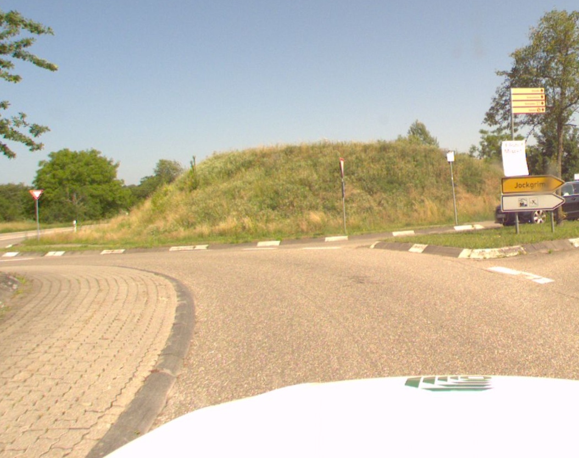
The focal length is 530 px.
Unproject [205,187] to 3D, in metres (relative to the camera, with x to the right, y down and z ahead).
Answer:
(-4.47, -2.50, 33.92)

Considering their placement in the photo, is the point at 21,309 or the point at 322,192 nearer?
the point at 21,309

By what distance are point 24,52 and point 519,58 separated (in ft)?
35.7

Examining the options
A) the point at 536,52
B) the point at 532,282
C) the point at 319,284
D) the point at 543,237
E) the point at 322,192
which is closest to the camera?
the point at 532,282

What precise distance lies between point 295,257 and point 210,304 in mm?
5098

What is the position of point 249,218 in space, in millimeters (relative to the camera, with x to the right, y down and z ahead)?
(-1610, -535, 27387)

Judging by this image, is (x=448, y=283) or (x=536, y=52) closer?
(x=448, y=283)

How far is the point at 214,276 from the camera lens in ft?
32.3

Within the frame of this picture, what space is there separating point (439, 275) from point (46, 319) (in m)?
4.91

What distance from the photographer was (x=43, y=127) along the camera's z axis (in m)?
11.0

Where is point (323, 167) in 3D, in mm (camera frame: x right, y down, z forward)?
(2040, -3287, 29694)

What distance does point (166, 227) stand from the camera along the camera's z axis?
2974 centimetres

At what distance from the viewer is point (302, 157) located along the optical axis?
103 ft

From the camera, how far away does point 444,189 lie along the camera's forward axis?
27.0 m

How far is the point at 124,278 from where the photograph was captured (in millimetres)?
9663

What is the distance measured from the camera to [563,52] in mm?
12162

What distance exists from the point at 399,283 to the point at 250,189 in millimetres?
22553

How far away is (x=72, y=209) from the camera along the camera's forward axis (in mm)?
77783

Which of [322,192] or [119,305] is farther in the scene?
[322,192]

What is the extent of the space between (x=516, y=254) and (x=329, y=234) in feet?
36.1

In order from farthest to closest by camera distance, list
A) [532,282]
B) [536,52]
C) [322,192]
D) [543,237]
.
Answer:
[322,192] > [536,52] > [543,237] > [532,282]

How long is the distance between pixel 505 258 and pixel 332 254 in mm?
3957

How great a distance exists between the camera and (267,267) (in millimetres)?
10542
